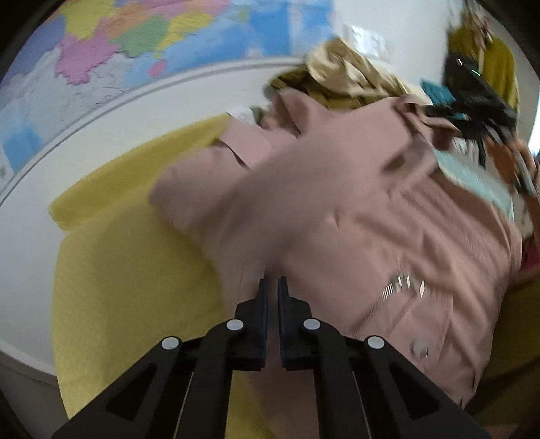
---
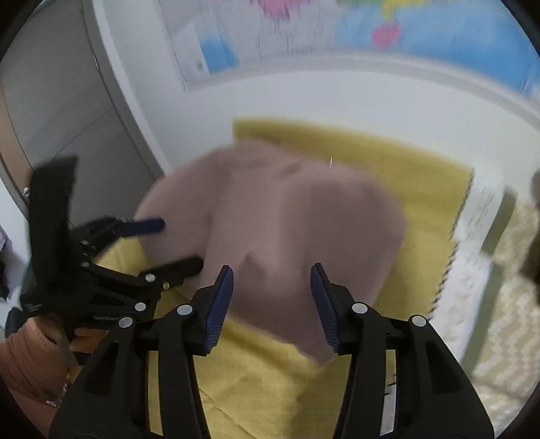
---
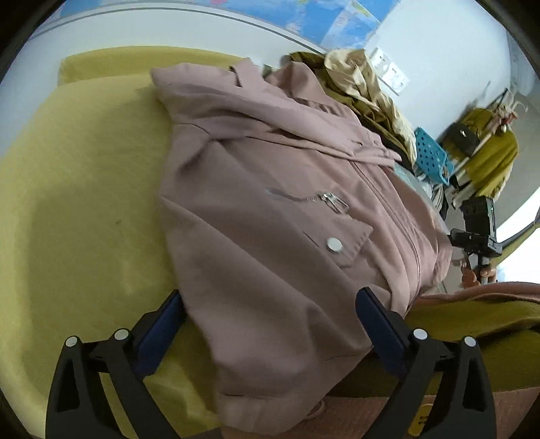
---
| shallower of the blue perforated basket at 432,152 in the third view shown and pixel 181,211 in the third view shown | pixel 181,211 in the third view shown |
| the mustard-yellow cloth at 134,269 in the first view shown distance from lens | 20.4 cm |
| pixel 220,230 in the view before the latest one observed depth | 15.8 cm |
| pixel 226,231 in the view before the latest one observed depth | 15.6 cm |
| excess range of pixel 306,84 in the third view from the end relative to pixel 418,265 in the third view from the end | 17.7 cm |
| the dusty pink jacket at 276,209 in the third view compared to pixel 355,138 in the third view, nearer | the dusty pink jacket at 276,209 in the third view |
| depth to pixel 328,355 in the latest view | 11.0 cm |
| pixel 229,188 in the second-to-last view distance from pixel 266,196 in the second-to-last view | 4.2 cm |
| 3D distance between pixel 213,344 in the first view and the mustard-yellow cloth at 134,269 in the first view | 19.2 cm |
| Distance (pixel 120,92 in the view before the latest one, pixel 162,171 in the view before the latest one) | 61.3 cm |
